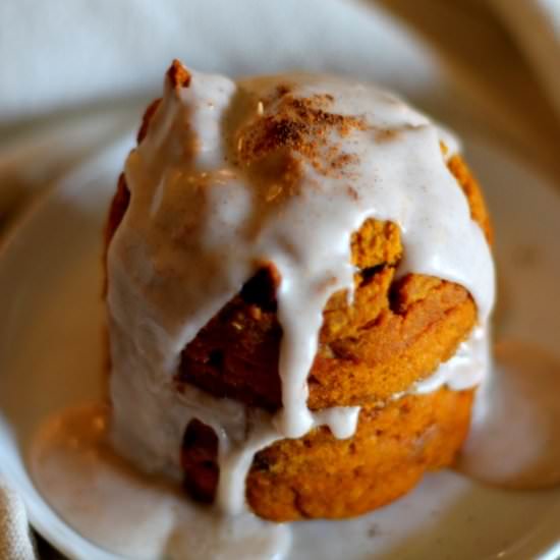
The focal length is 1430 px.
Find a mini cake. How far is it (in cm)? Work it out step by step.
Pixel: (293, 293)
Edges: (281, 77), (310, 517)
Size in pixels = √((310 − 281)² + (517 − 77)²) = 441 px
Actual size ≈ 7.3 cm
Distance = focal length × actual size / size in pixels = 1430 × 7.3 / 441 = 23.7 cm
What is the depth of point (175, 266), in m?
0.23
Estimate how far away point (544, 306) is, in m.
0.28
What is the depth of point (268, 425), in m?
0.23
